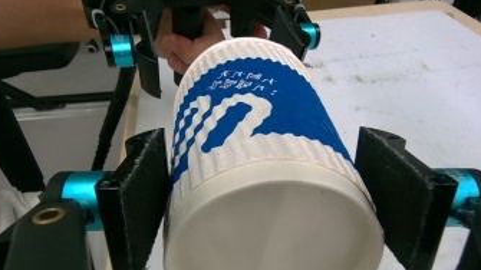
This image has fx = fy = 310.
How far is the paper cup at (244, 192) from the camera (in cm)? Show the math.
Physical size ≈ 5.1 cm
Endpoints: (166, 231), (342, 144)
Apparent size = √((342 - 166)² + (231 - 144)²) = 196 px
Depth = focal length × physical size / apparent size = 310 × 5.1 / 196 = 8.1 cm
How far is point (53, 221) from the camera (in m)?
0.062
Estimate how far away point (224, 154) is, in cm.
7.3
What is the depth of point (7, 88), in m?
1.424
